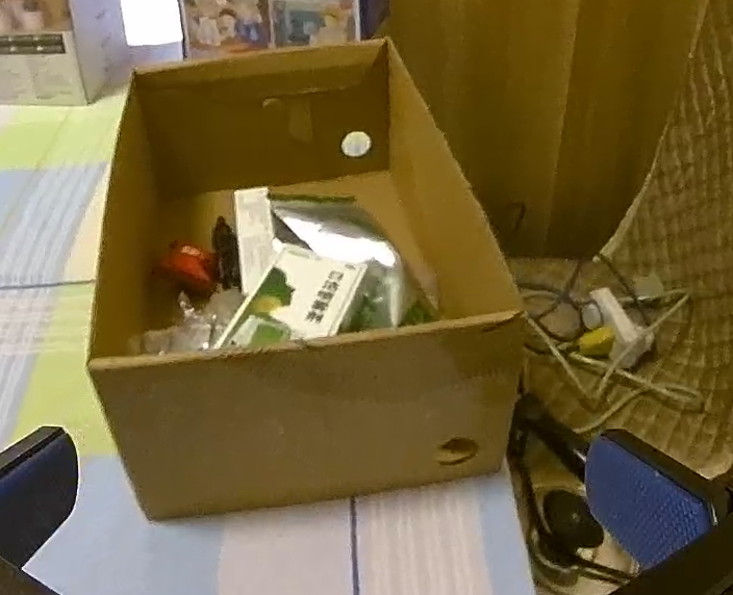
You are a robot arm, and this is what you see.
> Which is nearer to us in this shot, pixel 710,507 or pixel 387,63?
Pixel 710,507, it seems.
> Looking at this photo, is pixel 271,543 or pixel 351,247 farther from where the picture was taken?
Pixel 351,247 is further.
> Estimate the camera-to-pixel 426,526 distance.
Maybe 16.6 inches.
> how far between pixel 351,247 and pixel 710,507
Estimated: 15.8 inches.
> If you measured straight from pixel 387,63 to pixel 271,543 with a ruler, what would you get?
About 15.1 inches, straight-line.
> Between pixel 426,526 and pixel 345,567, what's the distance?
2.0 inches
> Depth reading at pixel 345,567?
About 15.9 inches.
